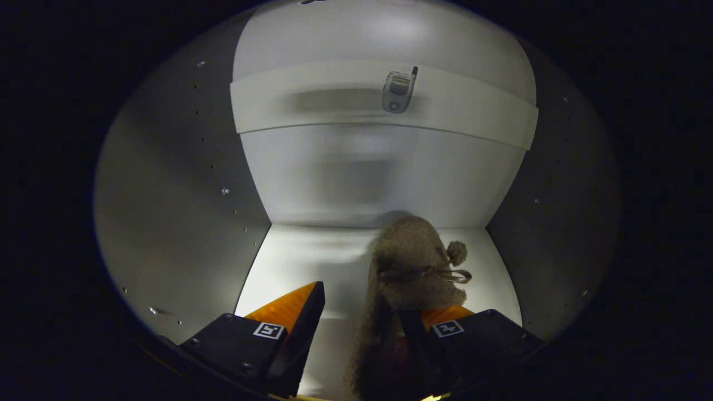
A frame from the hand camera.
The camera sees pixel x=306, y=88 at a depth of 124 millimeters.
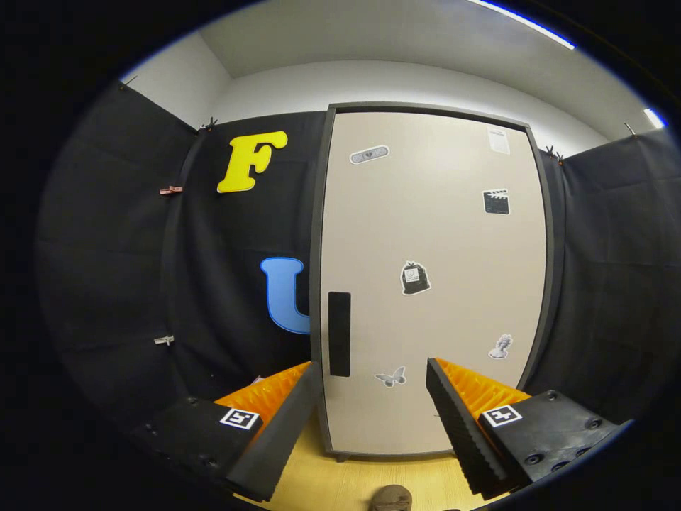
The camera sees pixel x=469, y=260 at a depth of 293 millimeters.
